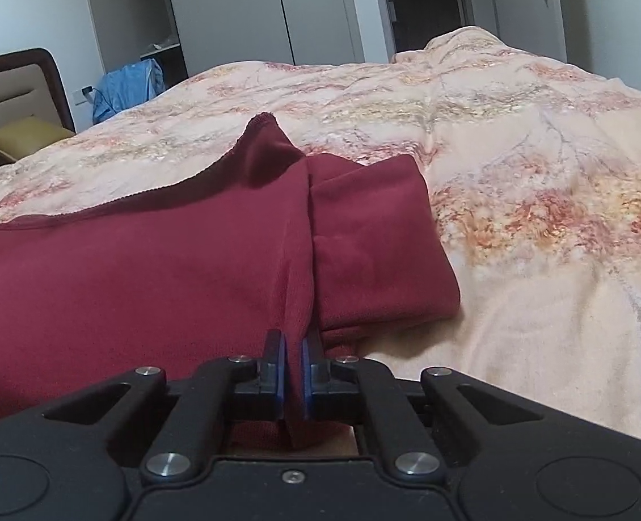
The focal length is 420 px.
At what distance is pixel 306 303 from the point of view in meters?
0.155

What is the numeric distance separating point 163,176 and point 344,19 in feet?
8.467

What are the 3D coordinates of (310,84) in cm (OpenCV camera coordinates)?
(-2.6, -50.6, 115.5)

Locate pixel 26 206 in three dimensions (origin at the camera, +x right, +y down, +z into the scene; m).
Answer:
(-0.430, -0.075, 0.512)

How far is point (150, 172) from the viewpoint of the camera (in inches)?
22.20

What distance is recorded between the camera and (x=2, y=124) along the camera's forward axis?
1.513 meters

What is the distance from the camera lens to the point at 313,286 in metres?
0.165

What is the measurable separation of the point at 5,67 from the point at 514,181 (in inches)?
91.75

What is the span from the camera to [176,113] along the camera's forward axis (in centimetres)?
117.8

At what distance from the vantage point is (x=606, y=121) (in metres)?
0.371

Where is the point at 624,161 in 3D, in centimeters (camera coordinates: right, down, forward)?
(26.5, -8.1, 29.1)

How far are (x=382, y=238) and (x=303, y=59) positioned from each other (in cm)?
291.1

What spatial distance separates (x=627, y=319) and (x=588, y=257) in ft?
0.183

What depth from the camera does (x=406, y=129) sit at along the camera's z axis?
0.482 meters

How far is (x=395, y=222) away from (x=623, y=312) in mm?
120

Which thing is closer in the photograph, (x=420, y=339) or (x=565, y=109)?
(x=420, y=339)

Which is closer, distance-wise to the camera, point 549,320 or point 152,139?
point 549,320

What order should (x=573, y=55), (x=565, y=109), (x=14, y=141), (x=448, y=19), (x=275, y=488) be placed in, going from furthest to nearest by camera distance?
(x=448, y=19)
(x=573, y=55)
(x=14, y=141)
(x=565, y=109)
(x=275, y=488)

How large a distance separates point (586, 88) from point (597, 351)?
20.56 inches

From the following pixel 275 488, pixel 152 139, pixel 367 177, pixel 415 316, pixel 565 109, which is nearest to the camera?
pixel 275 488

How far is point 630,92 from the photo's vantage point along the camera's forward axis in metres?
0.459

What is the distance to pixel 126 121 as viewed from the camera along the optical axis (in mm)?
1244

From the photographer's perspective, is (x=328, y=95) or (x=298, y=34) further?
(x=298, y=34)
